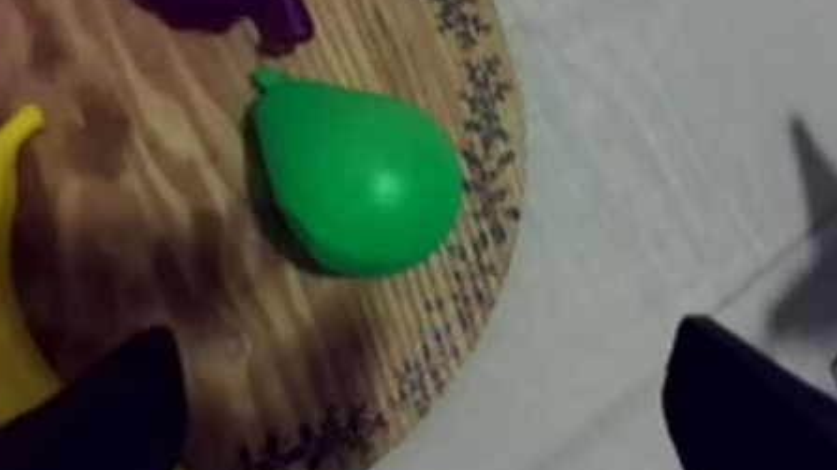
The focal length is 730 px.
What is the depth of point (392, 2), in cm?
31.0
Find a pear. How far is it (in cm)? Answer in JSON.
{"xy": [360, 158], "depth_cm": 24.3}
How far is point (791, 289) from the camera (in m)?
0.386
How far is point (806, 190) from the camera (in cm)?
40.1
